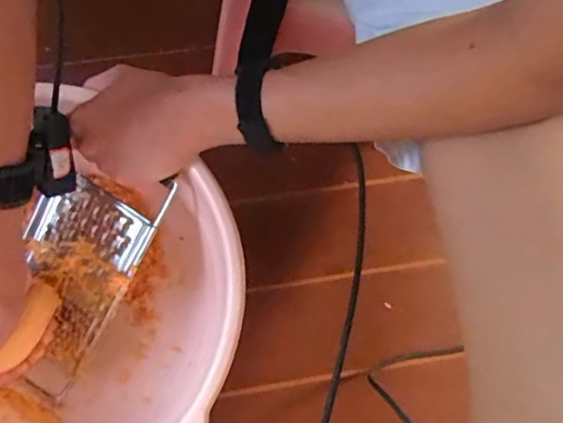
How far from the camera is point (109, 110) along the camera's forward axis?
0.442m

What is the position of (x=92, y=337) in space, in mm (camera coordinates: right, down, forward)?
(-180, 120, 511)

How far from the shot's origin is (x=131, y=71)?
44.4 cm

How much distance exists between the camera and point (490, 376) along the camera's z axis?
307mm

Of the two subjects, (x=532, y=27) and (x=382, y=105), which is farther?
(x=382, y=105)

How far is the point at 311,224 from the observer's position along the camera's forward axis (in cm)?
60.1

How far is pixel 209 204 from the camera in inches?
18.08

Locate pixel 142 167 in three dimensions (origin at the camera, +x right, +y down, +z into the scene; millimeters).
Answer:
(-113, -35, 441)

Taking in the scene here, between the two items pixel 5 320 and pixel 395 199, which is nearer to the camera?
pixel 5 320

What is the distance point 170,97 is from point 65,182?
115 millimetres

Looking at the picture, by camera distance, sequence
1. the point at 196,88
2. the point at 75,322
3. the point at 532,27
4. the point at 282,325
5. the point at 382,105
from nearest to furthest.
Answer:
the point at 532,27
the point at 382,105
the point at 196,88
the point at 75,322
the point at 282,325

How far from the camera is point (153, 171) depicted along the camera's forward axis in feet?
1.460

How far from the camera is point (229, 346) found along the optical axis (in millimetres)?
420

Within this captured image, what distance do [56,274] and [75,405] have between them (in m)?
0.134

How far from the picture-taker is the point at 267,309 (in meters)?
0.581

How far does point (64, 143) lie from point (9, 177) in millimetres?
61

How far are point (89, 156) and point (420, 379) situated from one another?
374 millimetres

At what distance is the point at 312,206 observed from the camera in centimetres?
60.5

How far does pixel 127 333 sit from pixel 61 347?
6.5cm

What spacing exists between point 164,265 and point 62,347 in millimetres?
128

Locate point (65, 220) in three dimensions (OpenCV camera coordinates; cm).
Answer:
(-20.0, 0.8, 50.1)

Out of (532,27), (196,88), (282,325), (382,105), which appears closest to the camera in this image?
(532,27)

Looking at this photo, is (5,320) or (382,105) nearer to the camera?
(382,105)
